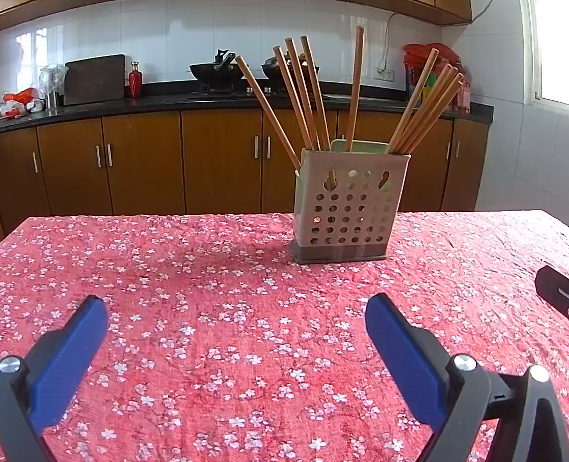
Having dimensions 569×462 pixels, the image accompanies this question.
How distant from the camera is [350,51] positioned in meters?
1.84

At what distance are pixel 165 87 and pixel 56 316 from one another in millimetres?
1776

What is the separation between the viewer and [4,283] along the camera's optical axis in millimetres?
269

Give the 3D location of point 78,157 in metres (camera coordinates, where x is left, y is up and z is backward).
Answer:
(0.975, 0.345, -1.235)

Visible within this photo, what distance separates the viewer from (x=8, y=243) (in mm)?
347

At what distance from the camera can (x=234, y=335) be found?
271 mm

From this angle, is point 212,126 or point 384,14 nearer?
point 212,126

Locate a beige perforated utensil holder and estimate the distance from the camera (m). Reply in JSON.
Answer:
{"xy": [349, 206], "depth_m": 0.368}

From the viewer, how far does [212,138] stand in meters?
1.37

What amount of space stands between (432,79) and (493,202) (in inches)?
35.86

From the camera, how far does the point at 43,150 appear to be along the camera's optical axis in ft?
3.82

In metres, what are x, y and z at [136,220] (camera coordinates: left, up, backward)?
(0.234, 0.015, -0.460)

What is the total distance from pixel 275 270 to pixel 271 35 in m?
1.83

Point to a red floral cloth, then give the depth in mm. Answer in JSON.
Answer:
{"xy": [214, 369], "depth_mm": 233}

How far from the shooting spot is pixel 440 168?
5.677ft

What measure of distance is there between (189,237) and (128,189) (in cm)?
114.8

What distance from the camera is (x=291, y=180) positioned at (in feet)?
5.09

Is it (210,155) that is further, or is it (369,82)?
(369,82)

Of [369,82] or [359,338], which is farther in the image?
[369,82]
